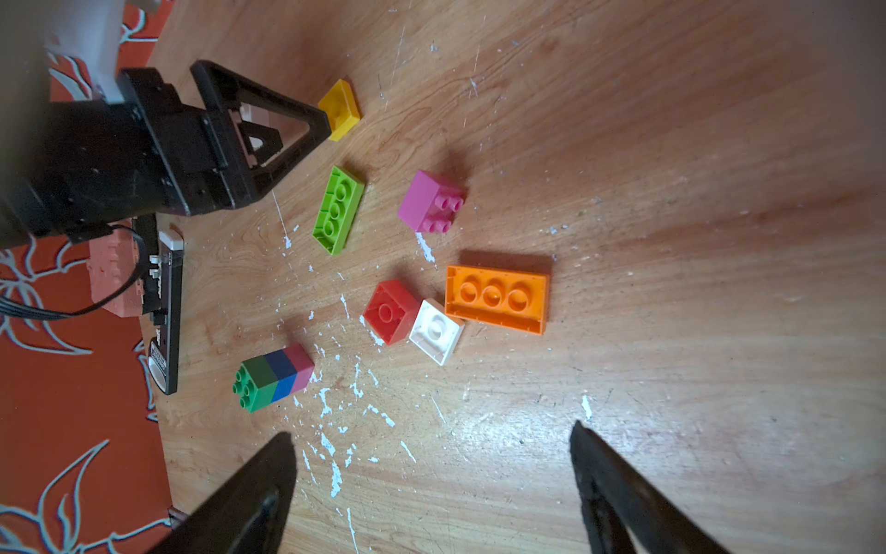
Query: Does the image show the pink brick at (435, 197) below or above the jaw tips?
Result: Above.
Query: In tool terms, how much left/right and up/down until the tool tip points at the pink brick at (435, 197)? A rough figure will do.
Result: 0 cm left and 4 cm up.
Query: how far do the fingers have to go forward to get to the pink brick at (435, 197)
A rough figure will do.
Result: ~12 cm.
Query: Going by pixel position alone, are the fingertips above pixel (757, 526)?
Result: Yes.
